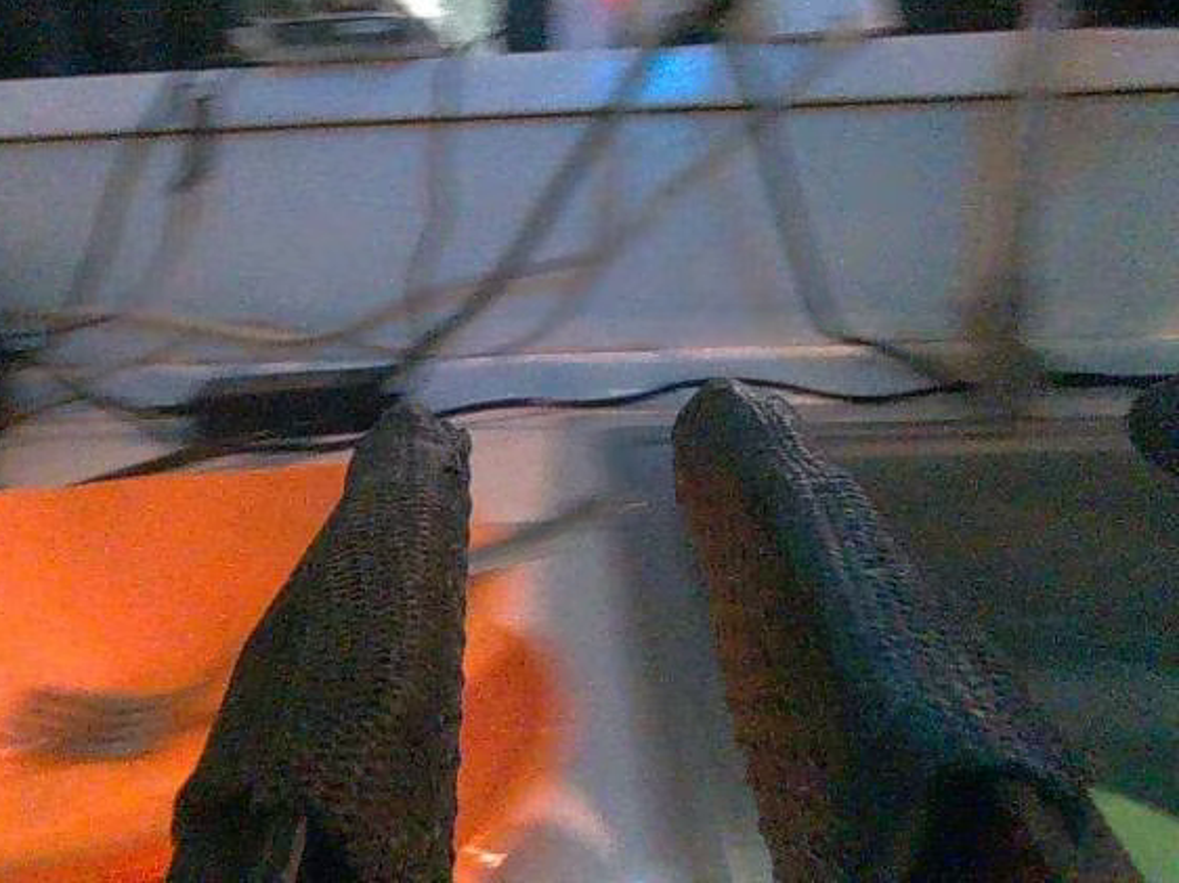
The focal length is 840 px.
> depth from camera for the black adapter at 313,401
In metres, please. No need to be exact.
0.52
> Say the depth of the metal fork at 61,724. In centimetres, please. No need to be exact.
24
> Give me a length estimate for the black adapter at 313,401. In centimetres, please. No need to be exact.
13
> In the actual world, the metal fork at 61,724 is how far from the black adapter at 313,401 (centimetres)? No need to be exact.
29
